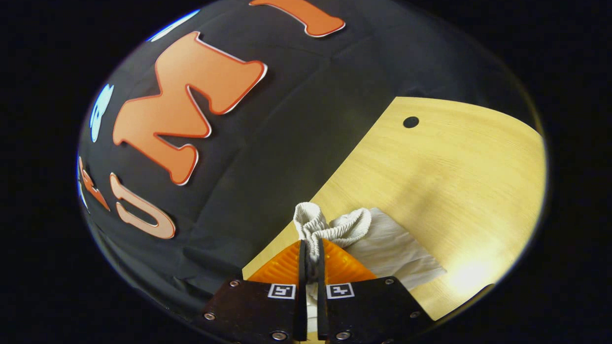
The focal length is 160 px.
(1) Next, the distance between the bunched waistband at <330, 233> and the point at <314, 229>. [metres]
Solution: 0.018
(2) Next, the distance between the point at <233, 181> and the point at <237, 188>. [metres]
Solution: 0.026
(3) Next, the distance between the point at <180, 222> and the point at <217, 238>. [metres]
Solution: 0.139
(4) Next, the distance between the point at <204, 267> and the point at <340, 143>. [metres]
Solution: 0.745
(5) When you look at this photo, can you tell me which of the two, the point at <217, 238> or the bunched waistband at <330, 233>, is positioned farther away from the camera that took it?
Solution: point at <217, 238>
(6) I'd like the distance from the camera to the point at <204, 267>. [metres]
Solution: 0.420
